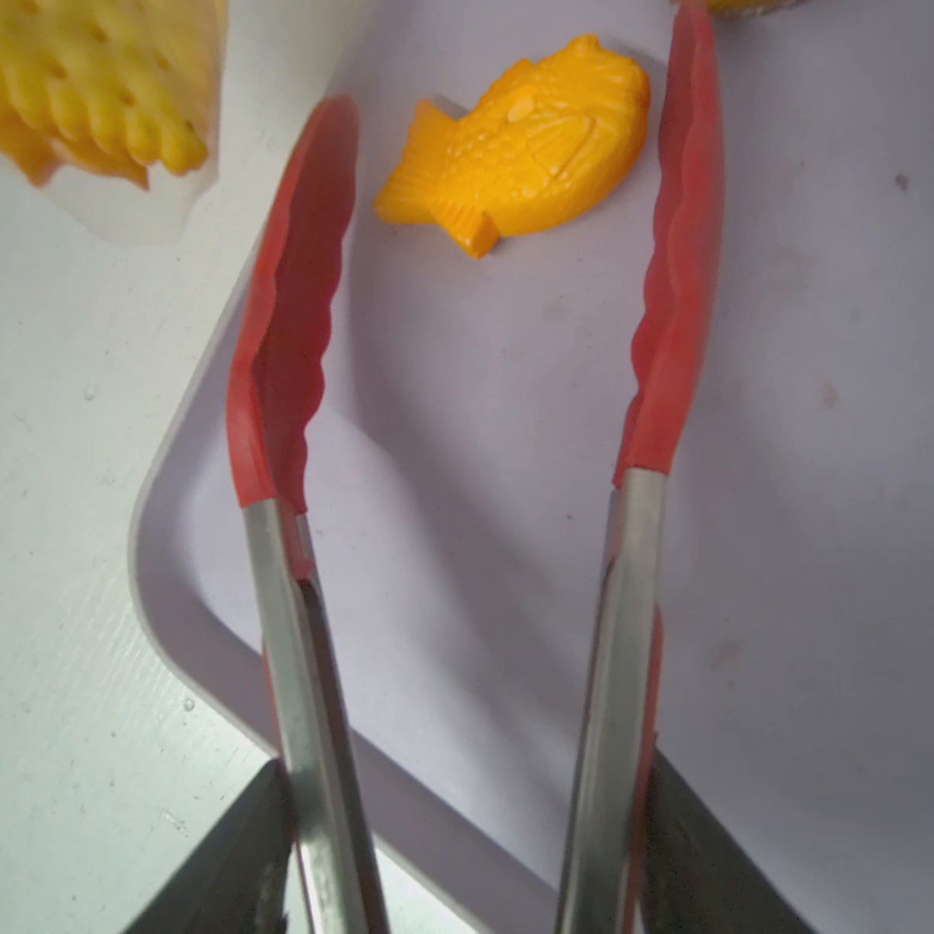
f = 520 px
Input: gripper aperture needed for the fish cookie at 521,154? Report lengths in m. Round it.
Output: Around 0.03 m, I'd say.
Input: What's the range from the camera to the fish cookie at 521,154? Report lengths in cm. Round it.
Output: 12 cm or so.
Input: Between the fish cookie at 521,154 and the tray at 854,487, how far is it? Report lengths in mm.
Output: Approximately 101 mm.
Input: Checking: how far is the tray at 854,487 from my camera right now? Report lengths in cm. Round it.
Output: 11 cm or so.
